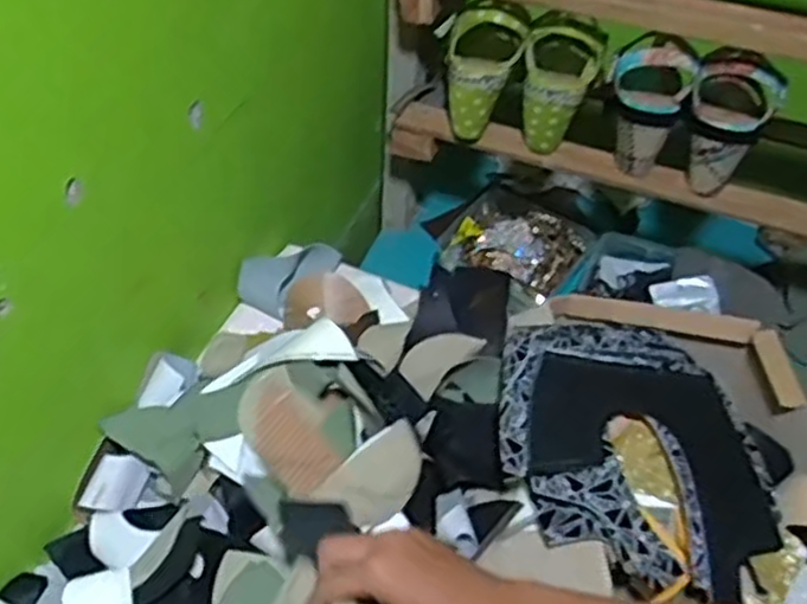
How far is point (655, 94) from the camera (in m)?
0.81
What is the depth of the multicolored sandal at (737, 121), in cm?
81.5
